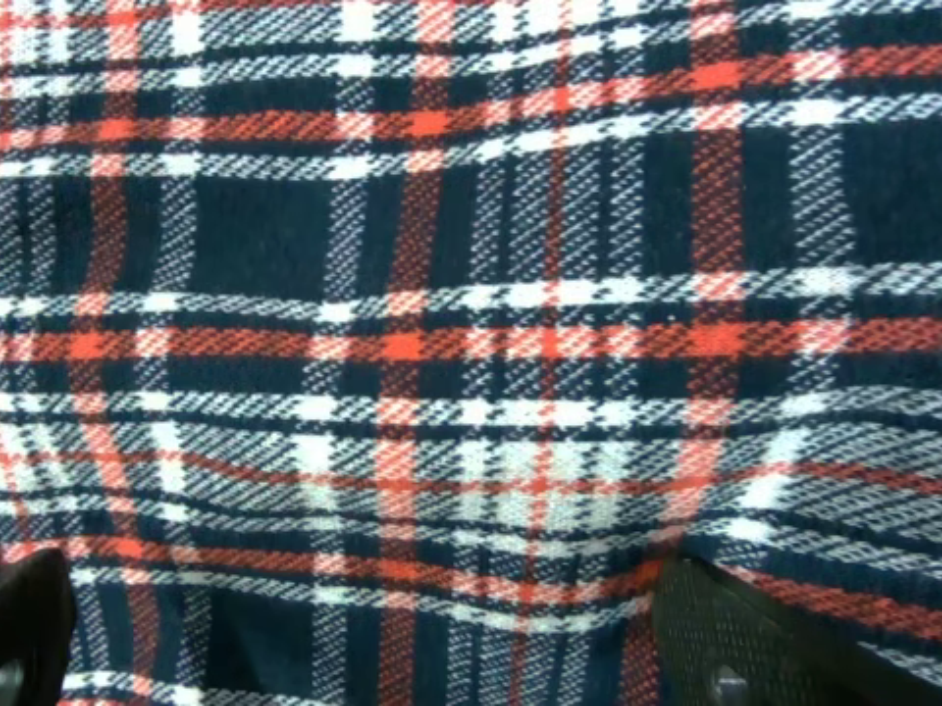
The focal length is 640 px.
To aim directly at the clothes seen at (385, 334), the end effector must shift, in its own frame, up.
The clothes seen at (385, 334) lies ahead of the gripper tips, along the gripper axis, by 0.5 centimeters.
